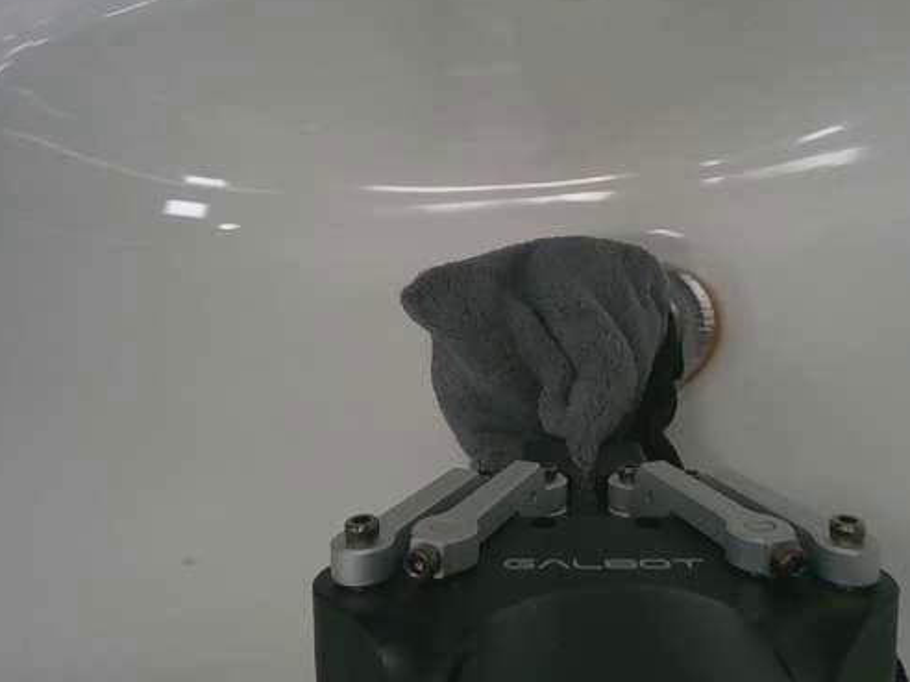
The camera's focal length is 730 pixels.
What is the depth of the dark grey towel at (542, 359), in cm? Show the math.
Actual size ≈ 7.5 cm
Edges: (434, 390), (666, 325)
Size in pixels = √((666 - 434)² + (390 - 325)²) = 241 px
Distance from the camera = focal length × actual size / size in pixels = 730 × 7.5 / 241 = 22.7 cm
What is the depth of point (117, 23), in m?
0.276
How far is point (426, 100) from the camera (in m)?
0.280
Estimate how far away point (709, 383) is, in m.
0.257
